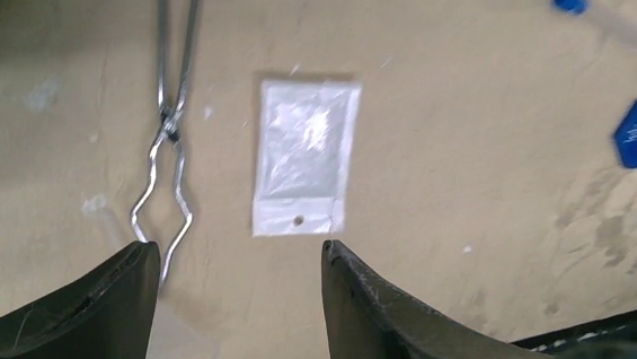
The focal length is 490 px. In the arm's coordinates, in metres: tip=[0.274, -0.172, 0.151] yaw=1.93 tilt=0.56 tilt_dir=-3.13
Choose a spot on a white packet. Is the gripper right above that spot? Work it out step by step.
White packet: pixel (308, 110)
Spot straight below the gripper: (198, 140)
Offset right in the picture ~ 0.063 m
Offset up in the picture ~ 0.017 m
Picture right, in the arm's axes = (cos(yaw), sin(yaw)) = (cos(1.93), sin(1.93)) = (-0.352, 0.936)
Picture up, in the arm's axes = (-sin(yaw), cos(yaw)) = (-0.936, -0.352)
Move = offset right * picture right + offset up * picture up = 0.063 * (-0.352, 0.936) + 0.017 * (-0.936, -0.352) = (-0.038, 0.053) m
Goal = tip + move = (0.274, -0.172) + (-0.038, 0.053) = (0.236, -0.119) m
Length of the move = sqrt((-0.038)**2 + 0.053**2) = 0.065 m
Lined up (within 0.02 m)? 0.065 >= 0.02, so no
